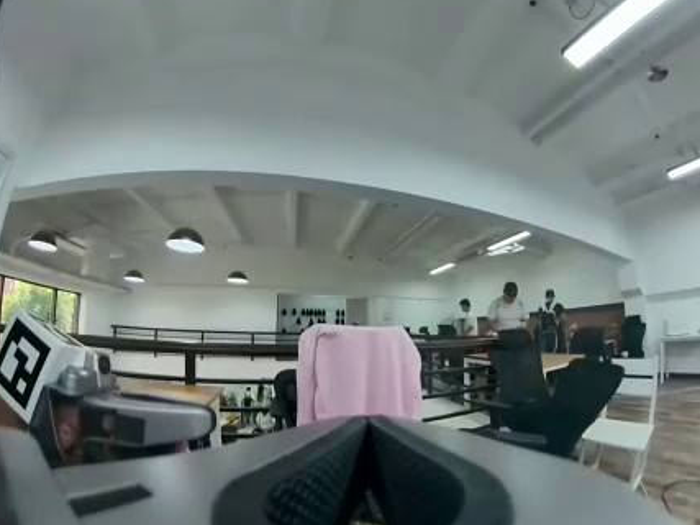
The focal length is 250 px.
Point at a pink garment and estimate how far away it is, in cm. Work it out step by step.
Location: (359, 373)
Edge pixels: (297, 375), (419, 370)
Span in the image = √((419 - 297)² + (375 - 370)²) = 122 px
True span ≈ 38.0 cm
Distance from the camera = focal length · true span / span in the image = 250 · 38.0 / 122 = 77.9 cm
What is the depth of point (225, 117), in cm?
162.6
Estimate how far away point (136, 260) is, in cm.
557.7
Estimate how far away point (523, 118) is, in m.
2.587
